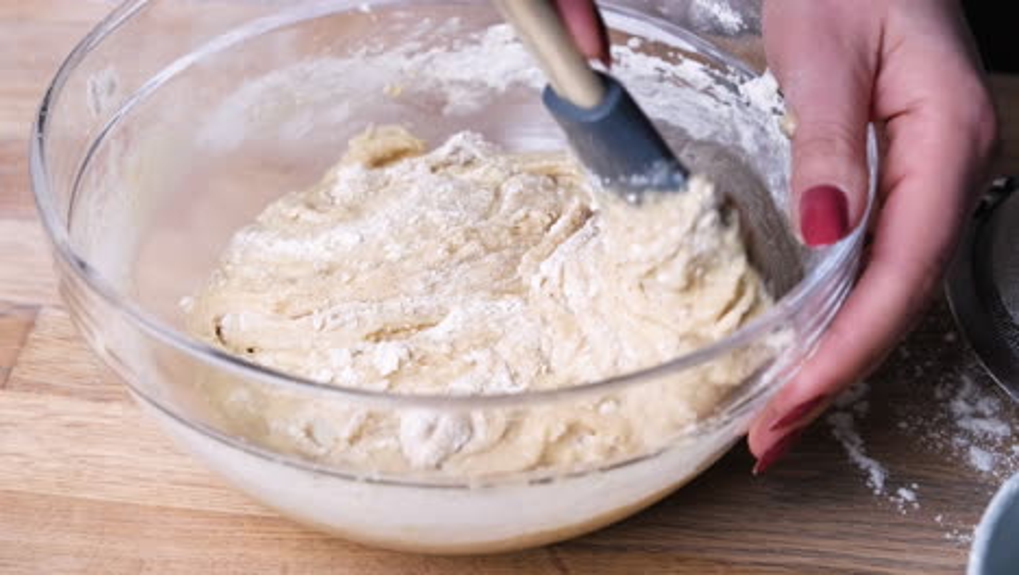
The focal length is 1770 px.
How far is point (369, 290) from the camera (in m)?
0.586
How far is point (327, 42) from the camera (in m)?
0.667
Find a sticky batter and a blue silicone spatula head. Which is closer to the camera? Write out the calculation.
Sticky batter: pixel (475, 310), depth ≈ 56.2 cm
Blue silicone spatula head: pixel (619, 142), depth ≈ 48.6 cm
Compare the depths: 48.6 < 56.2
Closer: blue silicone spatula head
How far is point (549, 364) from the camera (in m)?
0.542
